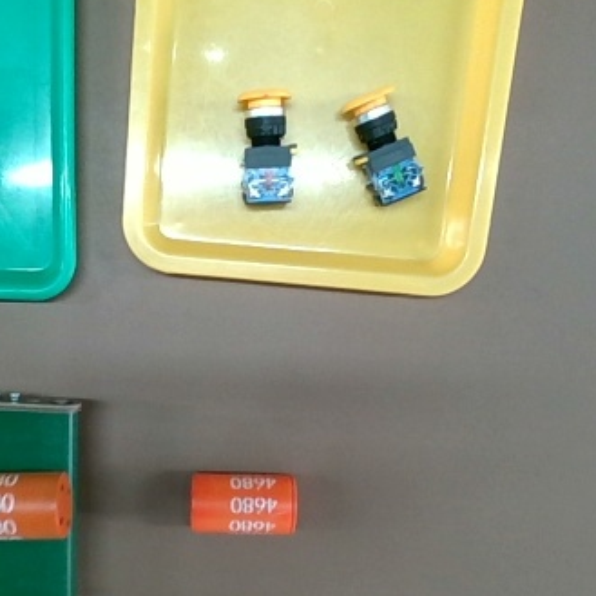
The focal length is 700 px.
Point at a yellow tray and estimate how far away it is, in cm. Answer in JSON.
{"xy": [339, 24], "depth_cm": 50.5}
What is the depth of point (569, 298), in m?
0.538
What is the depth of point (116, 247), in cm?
53.6
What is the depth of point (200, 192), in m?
0.528
